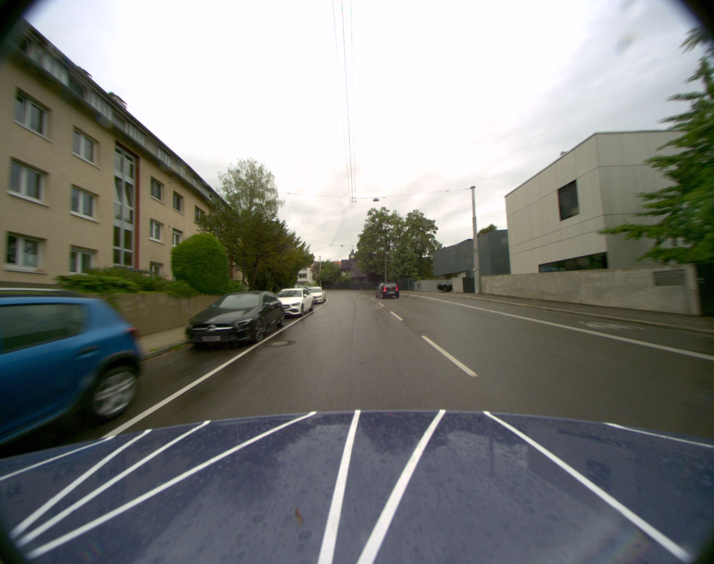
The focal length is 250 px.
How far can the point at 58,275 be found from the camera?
1058 centimetres

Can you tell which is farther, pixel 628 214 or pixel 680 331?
pixel 628 214

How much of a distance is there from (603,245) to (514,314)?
5.42 meters

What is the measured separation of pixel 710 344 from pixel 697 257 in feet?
16.3

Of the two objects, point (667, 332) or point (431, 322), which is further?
point (431, 322)

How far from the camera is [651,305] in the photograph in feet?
26.8

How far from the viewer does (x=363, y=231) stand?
45084 mm

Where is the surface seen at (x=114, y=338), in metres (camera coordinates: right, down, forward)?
(-3.14, 0.69, 3.23)

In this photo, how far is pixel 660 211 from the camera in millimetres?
8744

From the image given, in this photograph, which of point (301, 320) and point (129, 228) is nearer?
point (301, 320)

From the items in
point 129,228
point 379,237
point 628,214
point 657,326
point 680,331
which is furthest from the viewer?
point 379,237

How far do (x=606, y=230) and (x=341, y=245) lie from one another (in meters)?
32.9

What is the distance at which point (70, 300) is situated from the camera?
229 inches

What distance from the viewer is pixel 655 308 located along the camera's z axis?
8056 mm

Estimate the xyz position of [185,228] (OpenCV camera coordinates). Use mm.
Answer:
(-13414, -4322, 19445)

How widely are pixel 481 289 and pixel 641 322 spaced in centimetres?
1198

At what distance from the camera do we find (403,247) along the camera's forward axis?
40.4m

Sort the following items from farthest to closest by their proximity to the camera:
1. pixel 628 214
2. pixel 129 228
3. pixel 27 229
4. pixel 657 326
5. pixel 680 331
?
pixel 129 228
pixel 628 214
pixel 27 229
pixel 657 326
pixel 680 331

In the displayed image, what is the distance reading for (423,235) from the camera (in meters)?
41.3

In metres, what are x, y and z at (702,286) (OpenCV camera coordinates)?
(9.60, 0.05, 6.99)

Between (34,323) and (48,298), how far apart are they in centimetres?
514

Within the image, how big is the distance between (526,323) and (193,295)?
12.4 m

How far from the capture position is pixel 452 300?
17764 mm
